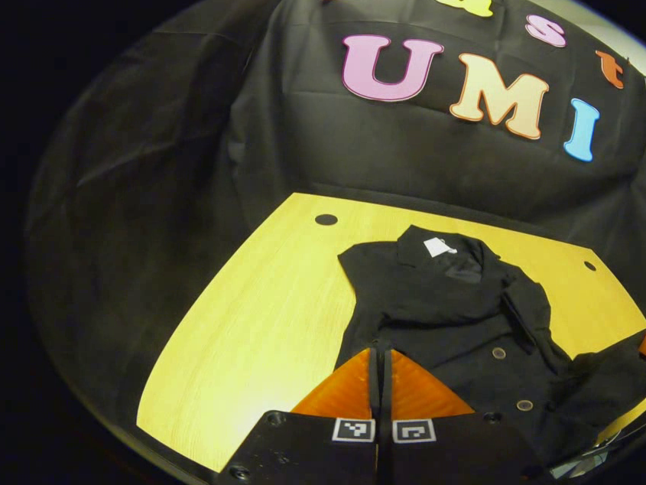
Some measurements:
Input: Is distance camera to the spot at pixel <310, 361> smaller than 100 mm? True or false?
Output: False.
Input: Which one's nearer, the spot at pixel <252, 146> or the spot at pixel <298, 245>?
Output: spot at pixel <298, 245>
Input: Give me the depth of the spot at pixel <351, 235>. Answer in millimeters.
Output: 515
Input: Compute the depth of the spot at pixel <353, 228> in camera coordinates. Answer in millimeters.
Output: 539
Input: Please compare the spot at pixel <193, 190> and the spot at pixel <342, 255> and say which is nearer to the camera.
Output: spot at pixel <342, 255>
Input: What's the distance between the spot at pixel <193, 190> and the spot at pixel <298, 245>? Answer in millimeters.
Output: 406
